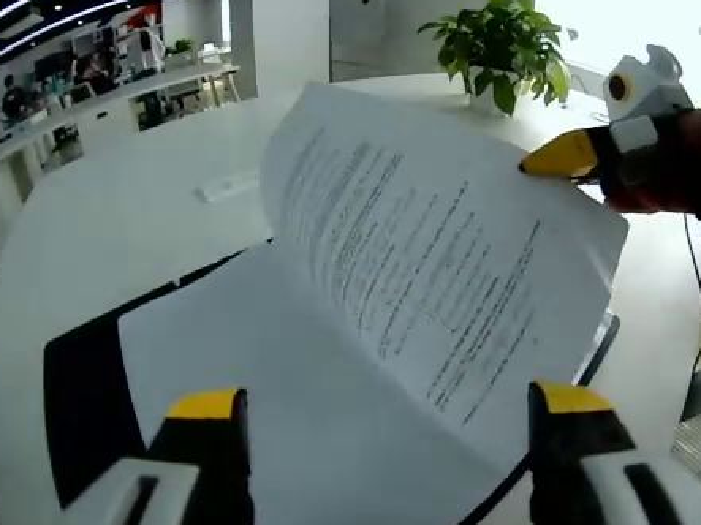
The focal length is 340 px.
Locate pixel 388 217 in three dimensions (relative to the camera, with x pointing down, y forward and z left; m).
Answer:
(-0.030, 0.223, -0.026)

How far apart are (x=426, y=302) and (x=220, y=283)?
0.643 ft

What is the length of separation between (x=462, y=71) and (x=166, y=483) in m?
0.854

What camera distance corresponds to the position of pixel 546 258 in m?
0.168

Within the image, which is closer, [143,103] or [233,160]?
[233,160]

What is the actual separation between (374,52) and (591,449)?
349.9 cm

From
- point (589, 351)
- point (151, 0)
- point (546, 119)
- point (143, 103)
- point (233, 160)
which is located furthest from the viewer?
point (151, 0)

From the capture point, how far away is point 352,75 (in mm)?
3196

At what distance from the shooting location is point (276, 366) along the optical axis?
23.3cm

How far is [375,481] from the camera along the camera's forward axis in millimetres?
166

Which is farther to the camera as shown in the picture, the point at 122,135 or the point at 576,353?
the point at 122,135

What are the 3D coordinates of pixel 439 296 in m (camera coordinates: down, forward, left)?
(0.021, 0.199, -0.054)

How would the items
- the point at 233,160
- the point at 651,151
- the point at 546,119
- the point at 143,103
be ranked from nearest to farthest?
1. the point at 651,151
2. the point at 233,160
3. the point at 546,119
4. the point at 143,103

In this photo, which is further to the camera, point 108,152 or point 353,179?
point 108,152

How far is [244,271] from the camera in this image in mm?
310

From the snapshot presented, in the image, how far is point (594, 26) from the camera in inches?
52.60

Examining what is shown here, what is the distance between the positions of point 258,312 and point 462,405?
175 millimetres

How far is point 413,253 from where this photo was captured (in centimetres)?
21.0

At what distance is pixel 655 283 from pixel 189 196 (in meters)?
0.632

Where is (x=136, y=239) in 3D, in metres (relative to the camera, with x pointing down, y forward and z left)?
(-0.024, 0.372, 0.281)

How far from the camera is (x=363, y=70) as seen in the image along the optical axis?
10.030 ft

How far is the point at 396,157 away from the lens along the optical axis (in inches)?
8.94

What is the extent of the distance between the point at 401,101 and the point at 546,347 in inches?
32.43
